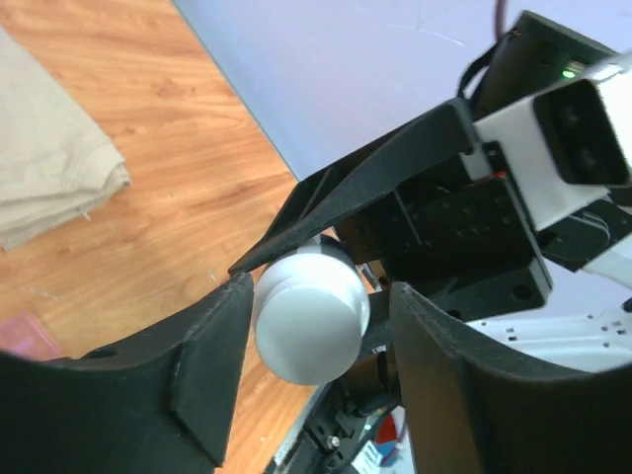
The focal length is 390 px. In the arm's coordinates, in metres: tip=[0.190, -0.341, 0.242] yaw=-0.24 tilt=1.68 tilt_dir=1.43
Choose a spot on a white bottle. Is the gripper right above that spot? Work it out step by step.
White bottle: pixel (310, 310)
Where the gripper would land: (320, 288)
Gap right in the picture ~ -0.006 m
Gap up in the picture ~ -0.016 m
Picture right, in the arm's axes = (cos(yaw), sin(yaw)) = (cos(-0.24), sin(-0.24)) = (0.971, -0.238)
Picture up, in the arm's axes = (-sin(yaw), cos(yaw)) = (0.238, 0.971)
Move = gap right * picture right + gap up * picture up = -0.006 * (0.971, -0.238) + (-0.016) * (0.238, 0.971) = (-0.010, -0.014) m
Goal = tip + move = (0.190, -0.341) + (-0.010, -0.014) = (0.180, -0.355) m
Distance to move = sqrt((-0.010)**2 + (-0.014)**2) = 0.017 m
Lined up (within 0.02 m)? 0.017 < 0.02, so yes
